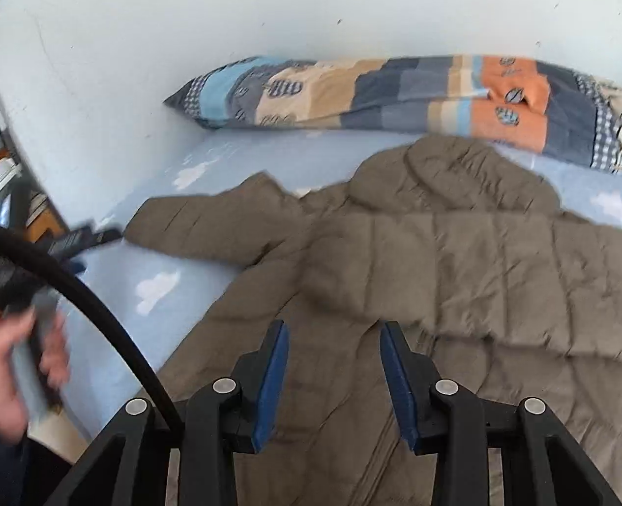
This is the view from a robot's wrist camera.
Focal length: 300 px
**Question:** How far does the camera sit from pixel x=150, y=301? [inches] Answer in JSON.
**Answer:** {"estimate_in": 17.2}

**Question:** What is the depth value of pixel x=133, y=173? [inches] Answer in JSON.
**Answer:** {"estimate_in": 31.5}

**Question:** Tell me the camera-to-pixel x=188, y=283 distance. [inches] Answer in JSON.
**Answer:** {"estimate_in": 17.5}

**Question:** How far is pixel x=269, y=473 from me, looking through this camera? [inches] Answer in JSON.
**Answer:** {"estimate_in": 7.9}

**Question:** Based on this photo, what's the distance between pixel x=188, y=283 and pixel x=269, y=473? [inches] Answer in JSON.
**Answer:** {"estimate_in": 12.6}

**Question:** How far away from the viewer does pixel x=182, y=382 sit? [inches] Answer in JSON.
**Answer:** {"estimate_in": 11.2}

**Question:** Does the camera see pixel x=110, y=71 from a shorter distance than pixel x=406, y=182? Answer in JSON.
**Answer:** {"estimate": false}

